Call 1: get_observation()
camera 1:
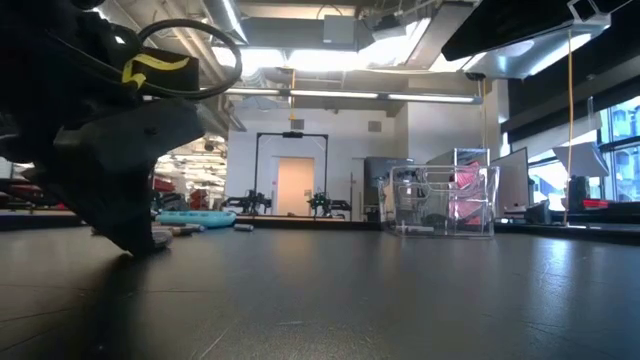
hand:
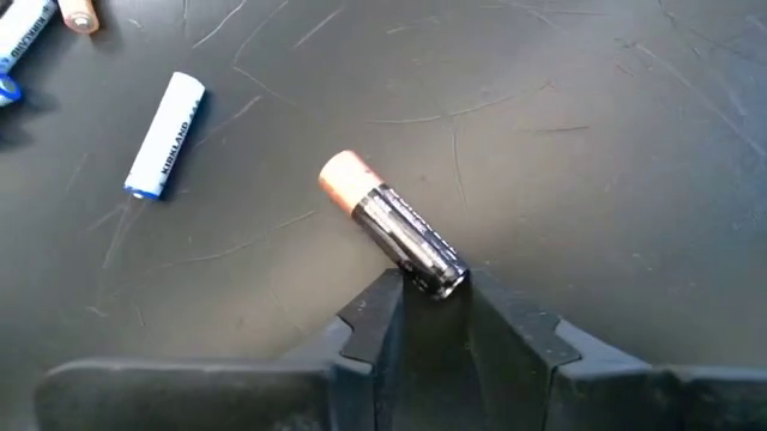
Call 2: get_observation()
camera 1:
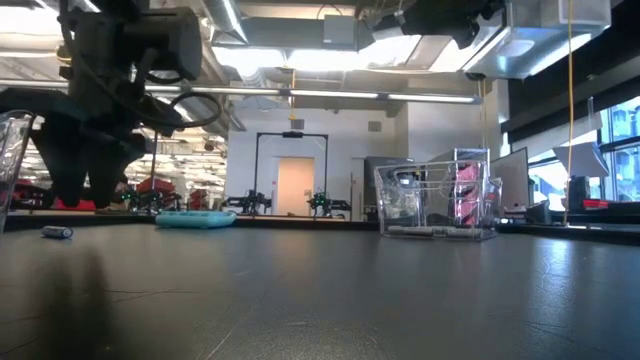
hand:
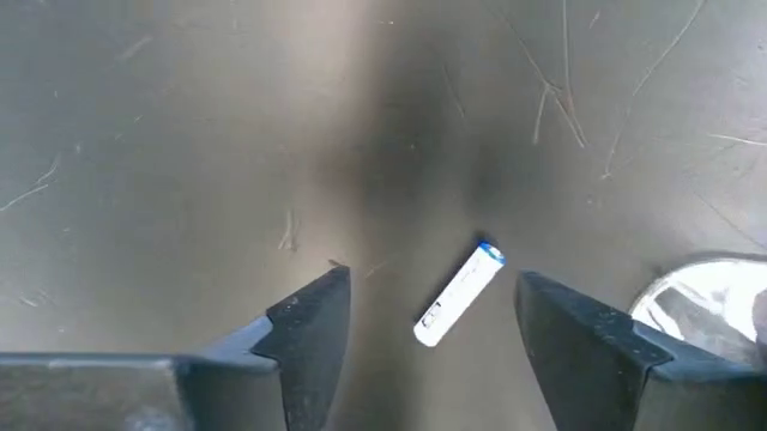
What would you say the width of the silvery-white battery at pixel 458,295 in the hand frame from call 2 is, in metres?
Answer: 0.011 m
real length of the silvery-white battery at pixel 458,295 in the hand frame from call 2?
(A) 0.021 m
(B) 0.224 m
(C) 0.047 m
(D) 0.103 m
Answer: (C)
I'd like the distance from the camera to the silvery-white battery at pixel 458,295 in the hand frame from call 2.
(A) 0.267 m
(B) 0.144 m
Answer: (B)
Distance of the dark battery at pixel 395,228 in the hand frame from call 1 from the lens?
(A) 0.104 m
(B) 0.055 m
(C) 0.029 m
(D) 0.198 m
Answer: (A)
